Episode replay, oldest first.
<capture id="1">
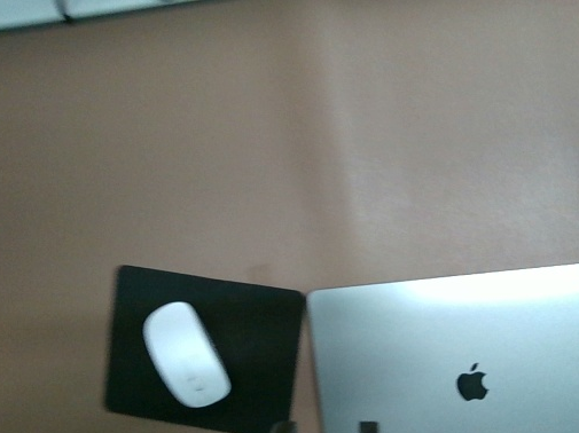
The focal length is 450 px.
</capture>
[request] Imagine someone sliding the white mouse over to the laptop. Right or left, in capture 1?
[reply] Right.
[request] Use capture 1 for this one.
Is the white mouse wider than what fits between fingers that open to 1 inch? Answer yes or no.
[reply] Yes.
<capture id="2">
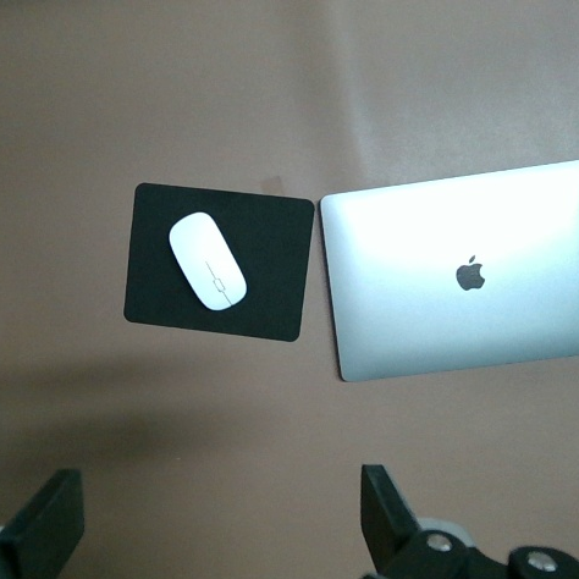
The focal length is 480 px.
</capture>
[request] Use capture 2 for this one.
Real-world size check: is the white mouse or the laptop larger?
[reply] The laptop.
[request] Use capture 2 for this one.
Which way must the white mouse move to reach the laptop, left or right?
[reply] Right.
